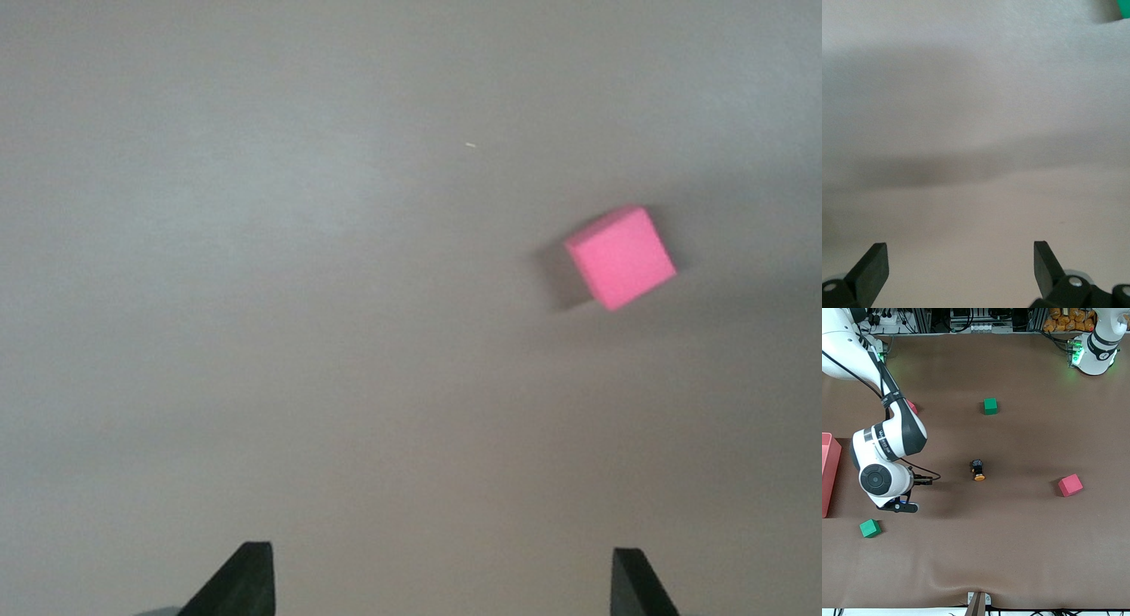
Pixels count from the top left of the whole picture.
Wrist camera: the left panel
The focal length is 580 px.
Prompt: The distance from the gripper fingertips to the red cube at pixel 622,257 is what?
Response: 34.1 centimetres.

